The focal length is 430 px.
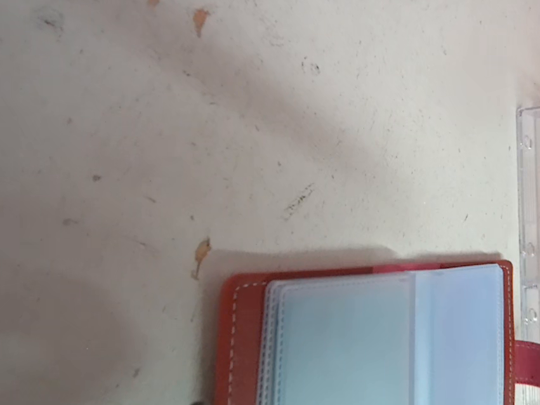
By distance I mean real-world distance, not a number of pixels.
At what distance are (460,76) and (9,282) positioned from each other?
0.19 metres

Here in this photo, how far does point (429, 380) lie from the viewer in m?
0.17

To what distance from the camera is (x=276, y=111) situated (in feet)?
0.48

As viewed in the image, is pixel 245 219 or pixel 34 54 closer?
pixel 34 54

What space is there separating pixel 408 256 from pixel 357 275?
3.0cm

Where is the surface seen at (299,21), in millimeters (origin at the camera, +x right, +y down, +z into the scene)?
(11, -60, 153)

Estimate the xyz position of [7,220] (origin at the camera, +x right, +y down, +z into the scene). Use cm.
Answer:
(-5.3, 0.3, 11.6)

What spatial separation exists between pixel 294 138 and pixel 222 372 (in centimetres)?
7.1

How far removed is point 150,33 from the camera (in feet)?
0.43

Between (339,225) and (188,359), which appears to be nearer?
(188,359)

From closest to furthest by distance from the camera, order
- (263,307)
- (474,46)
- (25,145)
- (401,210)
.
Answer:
(25,145)
(263,307)
(401,210)
(474,46)

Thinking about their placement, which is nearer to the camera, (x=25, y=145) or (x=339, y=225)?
(x=25, y=145)

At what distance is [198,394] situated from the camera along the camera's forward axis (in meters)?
0.13

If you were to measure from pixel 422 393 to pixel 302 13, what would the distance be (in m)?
0.15

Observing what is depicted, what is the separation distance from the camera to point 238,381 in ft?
0.45

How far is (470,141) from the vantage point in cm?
20.1

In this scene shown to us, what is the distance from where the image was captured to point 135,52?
129mm

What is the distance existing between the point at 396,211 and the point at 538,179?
0.13 meters

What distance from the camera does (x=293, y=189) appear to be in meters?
0.15

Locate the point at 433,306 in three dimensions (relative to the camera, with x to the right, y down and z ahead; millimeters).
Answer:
(71, 44, 178)

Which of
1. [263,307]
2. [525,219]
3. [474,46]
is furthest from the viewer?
[525,219]

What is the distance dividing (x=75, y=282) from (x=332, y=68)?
0.328ft

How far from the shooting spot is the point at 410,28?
0.18 m
